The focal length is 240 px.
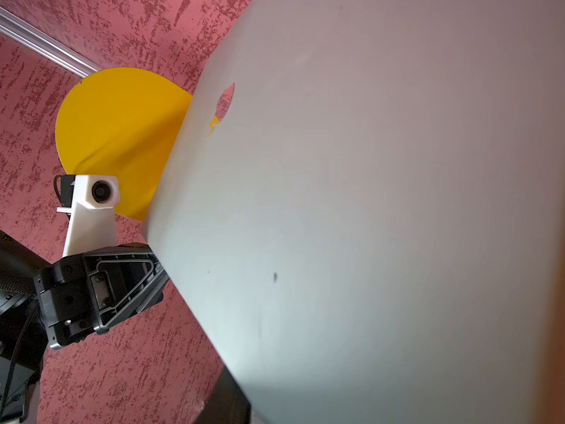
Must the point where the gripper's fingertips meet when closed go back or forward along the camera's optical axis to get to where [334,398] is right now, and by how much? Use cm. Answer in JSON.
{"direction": "back", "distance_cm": 4.6}

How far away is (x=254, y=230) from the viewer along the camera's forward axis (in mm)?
77

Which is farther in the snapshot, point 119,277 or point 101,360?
point 101,360

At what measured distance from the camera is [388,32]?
0.208ft

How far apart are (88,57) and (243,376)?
717 millimetres

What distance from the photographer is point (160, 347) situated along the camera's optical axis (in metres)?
0.68

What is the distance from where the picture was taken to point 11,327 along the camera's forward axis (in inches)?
8.82

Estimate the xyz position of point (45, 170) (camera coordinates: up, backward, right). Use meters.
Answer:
(0.089, -0.503, -0.541)

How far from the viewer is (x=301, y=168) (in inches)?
2.72

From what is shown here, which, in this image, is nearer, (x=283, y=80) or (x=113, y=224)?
(x=283, y=80)

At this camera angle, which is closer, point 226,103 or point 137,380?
point 226,103

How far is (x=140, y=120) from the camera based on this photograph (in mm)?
338

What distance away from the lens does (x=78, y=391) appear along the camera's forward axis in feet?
1.85

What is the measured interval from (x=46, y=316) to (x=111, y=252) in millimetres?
67

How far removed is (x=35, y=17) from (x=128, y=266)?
0.55 metres

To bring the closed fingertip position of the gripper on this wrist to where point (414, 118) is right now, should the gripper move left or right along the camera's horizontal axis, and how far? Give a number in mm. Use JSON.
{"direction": "right", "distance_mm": 33}

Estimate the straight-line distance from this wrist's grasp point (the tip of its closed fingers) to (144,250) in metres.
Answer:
0.17

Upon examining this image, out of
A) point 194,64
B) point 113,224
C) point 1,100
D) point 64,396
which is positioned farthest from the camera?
point 64,396

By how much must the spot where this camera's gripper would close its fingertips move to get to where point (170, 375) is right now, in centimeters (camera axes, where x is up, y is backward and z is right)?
(-40.9, -60.4, -33.4)

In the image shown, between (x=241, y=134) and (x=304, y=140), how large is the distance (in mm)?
51

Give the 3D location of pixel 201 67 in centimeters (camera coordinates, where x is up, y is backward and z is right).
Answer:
(23.9, -40.8, -14.5)

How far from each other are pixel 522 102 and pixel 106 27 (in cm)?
55.7

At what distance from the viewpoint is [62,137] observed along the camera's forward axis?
28.3cm

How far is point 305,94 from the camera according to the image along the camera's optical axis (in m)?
0.08

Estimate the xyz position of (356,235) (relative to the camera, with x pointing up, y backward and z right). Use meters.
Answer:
(-0.005, -0.051, 0.015)

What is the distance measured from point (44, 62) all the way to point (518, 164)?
79.2 centimetres

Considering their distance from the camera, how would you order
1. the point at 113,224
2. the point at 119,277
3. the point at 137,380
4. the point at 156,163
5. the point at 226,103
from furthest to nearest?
the point at 137,380 → the point at 156,163 → the point at 113,224 → the point at 119,277 → the point at 226,103
